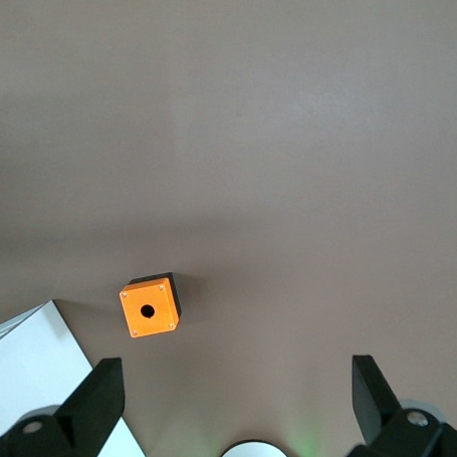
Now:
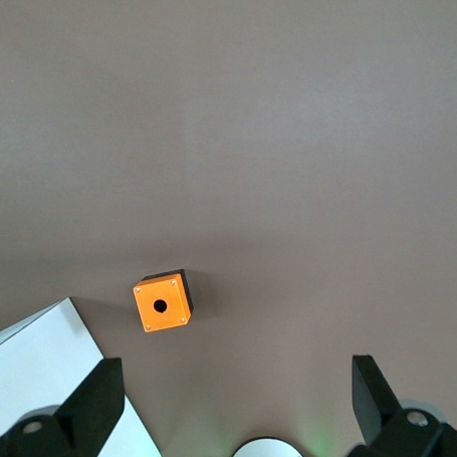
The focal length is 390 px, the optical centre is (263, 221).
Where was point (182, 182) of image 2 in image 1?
[171, 183]
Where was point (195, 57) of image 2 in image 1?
[186, 54]
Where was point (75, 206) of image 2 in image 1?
[59, 206]
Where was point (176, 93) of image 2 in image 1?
[165, 91]
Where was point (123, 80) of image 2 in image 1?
[109, 76]
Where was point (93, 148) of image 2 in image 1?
[78, 146]
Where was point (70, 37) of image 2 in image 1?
[53, 28]
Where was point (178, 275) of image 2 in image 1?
[166, 280]
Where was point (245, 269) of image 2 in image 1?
[235, 273]
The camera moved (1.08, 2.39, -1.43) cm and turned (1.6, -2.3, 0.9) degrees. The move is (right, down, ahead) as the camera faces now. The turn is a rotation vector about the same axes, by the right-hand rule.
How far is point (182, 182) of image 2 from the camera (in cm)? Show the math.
Same point in image 1: (171, 183)
Lens distortion: small
Without the rotation = (171, 183) rotated by (-1.6, 2.3, -0.9) degrees = (187, 196)
Parallax in y = 196 − 182 = 14 px
Pixels from centre = 196 − 221 = -25 px
Depth = (focal length × move down − pixels from centre × move ahead) / parallax = (390 × 2.39 − (-25) × (-1.43)) / 14 = (932.1 − 35.75) / 14 = 896.35 / 14 = 64.0 cm
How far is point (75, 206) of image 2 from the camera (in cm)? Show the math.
Same point in image 1: (59, 206)
Lens distortion: small
Without the rotation = (59, 206) rotated by (-1.6, 2.3, -0.9) degrees = (79, 220)
Parallax in y = 220 − 206 = 14 px
Pixels from centre = 220 − 221 = -1 px
Depth = (focal length × move down − pixels from centre × move ahead) / parallax = (390 × 2.39 − (-1) × (-1.43)) / 14 = (932.1 − 1.43) / 14 = 930.67 / 14 = 66.5 cm
